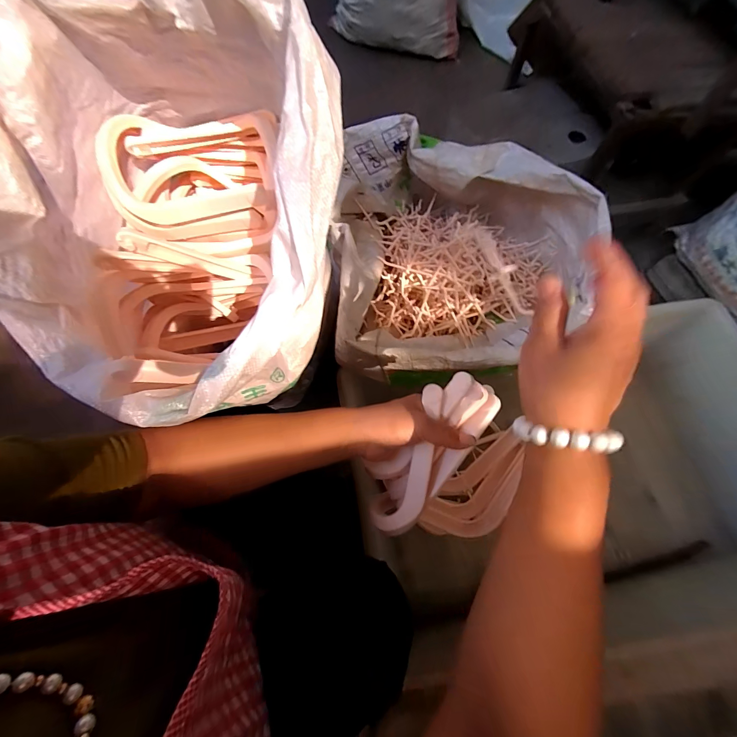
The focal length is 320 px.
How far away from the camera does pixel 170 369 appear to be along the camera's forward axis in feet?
0.911

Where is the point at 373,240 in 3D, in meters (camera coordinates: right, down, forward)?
(0.013, -0.324, 0.814)

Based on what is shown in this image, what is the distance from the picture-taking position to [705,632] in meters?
0.478

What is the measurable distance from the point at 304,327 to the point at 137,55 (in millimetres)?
334

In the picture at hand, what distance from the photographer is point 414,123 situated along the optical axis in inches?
30.13

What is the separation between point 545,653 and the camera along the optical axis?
0.633 feet

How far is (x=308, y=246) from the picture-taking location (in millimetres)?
262

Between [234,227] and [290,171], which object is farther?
[234,227]

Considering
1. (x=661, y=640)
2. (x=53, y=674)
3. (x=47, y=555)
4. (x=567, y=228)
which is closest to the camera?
(x=53, y=674)

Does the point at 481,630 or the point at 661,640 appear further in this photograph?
the point at 661,640

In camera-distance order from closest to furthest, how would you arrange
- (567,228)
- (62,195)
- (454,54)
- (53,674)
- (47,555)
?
(53,674) < (47,555) < (62,195) < (567,228) < (454,54)

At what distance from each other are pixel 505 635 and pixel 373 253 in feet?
2.311

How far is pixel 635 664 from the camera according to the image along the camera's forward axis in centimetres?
46.9

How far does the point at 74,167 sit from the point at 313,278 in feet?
1.106

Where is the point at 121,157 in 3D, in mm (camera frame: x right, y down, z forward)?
(-315, -269, 410)

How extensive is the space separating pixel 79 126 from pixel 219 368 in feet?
1.135

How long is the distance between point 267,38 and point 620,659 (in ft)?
2.865

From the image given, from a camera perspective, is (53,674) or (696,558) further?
(696,558)

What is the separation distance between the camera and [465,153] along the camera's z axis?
0.738m

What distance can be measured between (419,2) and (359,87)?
58.3cm

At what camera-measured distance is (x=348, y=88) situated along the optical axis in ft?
5.896

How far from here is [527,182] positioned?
64.5 cm

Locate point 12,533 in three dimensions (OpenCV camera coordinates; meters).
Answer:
(-0.210, 0.097, 0.190)
